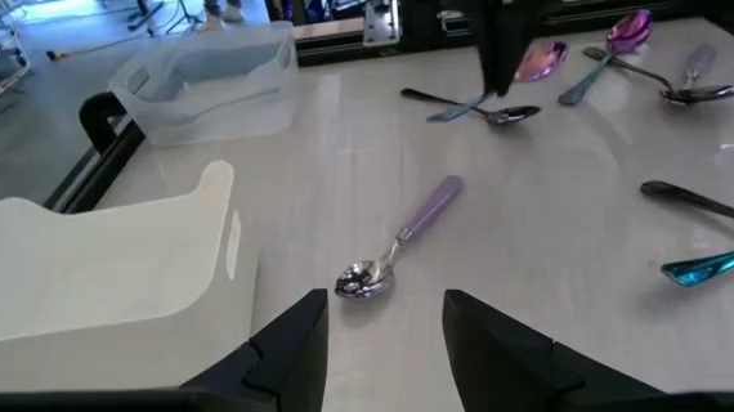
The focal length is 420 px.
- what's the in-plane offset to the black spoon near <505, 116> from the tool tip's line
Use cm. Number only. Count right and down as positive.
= +14.9, -2.6
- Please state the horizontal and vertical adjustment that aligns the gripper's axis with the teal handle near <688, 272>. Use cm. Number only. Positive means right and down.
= +20.3, +5.4
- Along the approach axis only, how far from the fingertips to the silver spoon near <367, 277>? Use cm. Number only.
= 17.9
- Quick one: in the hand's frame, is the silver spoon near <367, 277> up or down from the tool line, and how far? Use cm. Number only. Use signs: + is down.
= +7.7
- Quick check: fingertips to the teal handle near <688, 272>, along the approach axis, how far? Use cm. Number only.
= 13.9
